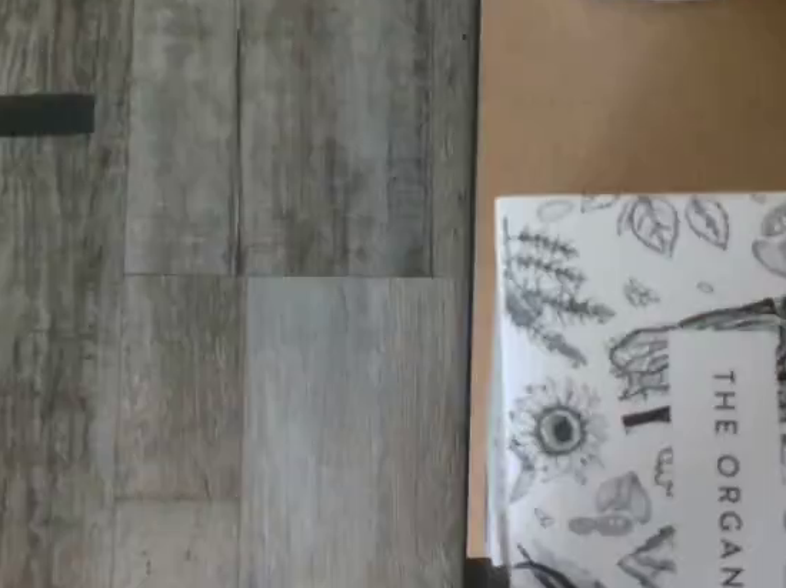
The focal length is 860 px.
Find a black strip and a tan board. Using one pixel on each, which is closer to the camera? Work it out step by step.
Black strip: at (40, 113), depth ≈ 38.6 cm
Tan board: at (770, 87), depth ≈ 31.8 cm
Depths: 31.8 < 38.6
Closer: tan board
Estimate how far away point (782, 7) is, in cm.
32.0
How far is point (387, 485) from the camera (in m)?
0.38
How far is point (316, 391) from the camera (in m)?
0.38
